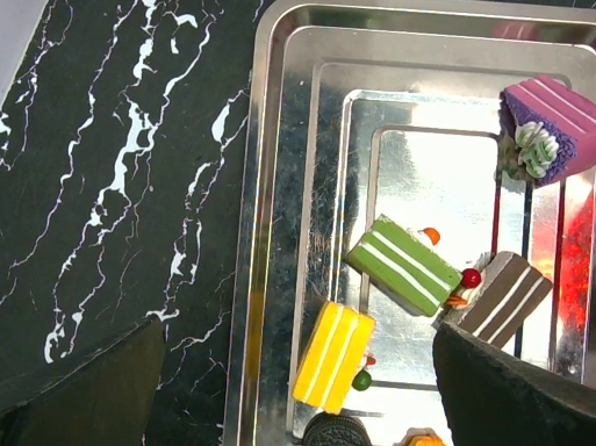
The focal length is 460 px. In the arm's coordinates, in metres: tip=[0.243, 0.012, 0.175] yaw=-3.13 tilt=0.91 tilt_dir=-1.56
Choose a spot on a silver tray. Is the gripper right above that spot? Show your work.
Silver tray: pixel (375, 88)
Spot straight below the gripper: (301, 307)
Gap right in the picture ≈ 0.051 m
Gap up in the picture ≈ 0.150 m
Picture right, in the arm's axes = (cos(yaw), sin(yaw)) = (cos(-3.13), sin(-3.13)) = (-1.000, -0.012)
Picture up, in the arm's axes = (-sin(yaw), cos(yaw)) = (0.012, -1.000)
Move = gap right × picture right + gap up × picture up = 0.051 × (-1.000, -0.012) + 0.150 × (0.012, -1.000) = (-0.049, -0.151) m
Goal = tip + move = (0.243, 0.012) + (-0.049, -0.151) = (0.194, -0.139) m
Length of the move = √((-0.049)² + (-0.151)²) = 0.159 m
Lined up (within 0.02 m)? 0.159 ≥ 0.02, so no
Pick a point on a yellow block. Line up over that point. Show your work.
Yellow block: pixel (342, 331)
Spot straight below the gripper: (301, 307)
Gap right in the picture ≈ 0.026 m
Gap up in the picture ≈ -0.013 m
Picture right, in the arm's axes = (cos(yaw), sin(yaw)) = (cos(-3.13), sin(-3.13)) = (-1.000, -0.012)
Picture up, in the arm's axes = (-sin(yaw), cos(yaw)) = (0.012, -1.000)
Move = gap right × picture right + gap up × picture up = 0.026 × (-1.000, -0.012) + (-0.013) × (0.012, -1.000) = (-0.026, 0.013) m
Goal = tip + move = (0.243, 0.012) + (-0.026, 0.013) = (0.217, 0.025) m
Length of the move = √((-0.026)² + 0.013²) = 0.029 m
Lined up to begin with (within 0.02 m)? 0.029 ≥ 0.02, so no
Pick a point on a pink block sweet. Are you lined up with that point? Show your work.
Pink block sweet: pixel (564, 135)
Spot straight below the gripper: (301, 307)
Gap right in the picture ≈ 0.154 m
Gap up in the picture ≈ 0.104 m
Picture right, in the arm's axes = (cos(yaw), sin(yaw)) = (cos(-3.13), sin(-3.13)) = (-1.000, -0.012)
Picture up, in the arm's axes = (-sin(yaw), cos(yaw)) = (0.012, -1.000)
Move = gap right × picture right + gap up × picture up = 0.154 × (-1.000, -0.012) + 0.104 × (0.012, -1.000) = (-0.153, -0.106) m
Goal = tip + move = (0.243, 0.012) + (-0.153, -0.106) = (0.090, -0.094) m
Length of the move = √((-0.153)² + (-0.106)²) = 0.186 m
Lined up (within 0.02 m)? 0.186 ≥ 0.02, so no
